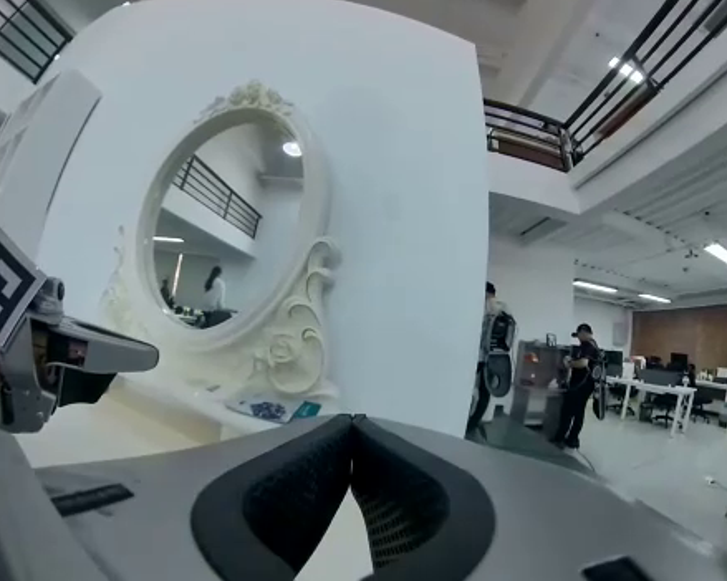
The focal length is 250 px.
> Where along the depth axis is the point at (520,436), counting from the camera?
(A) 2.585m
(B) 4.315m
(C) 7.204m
(A)
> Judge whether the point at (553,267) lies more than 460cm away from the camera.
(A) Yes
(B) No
(B)
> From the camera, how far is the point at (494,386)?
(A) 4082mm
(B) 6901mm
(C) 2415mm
(C)
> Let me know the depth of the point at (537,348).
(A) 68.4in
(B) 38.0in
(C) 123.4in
(C)
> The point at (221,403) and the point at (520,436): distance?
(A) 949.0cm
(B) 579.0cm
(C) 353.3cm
(C)
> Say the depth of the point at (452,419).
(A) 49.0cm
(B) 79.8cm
(A)
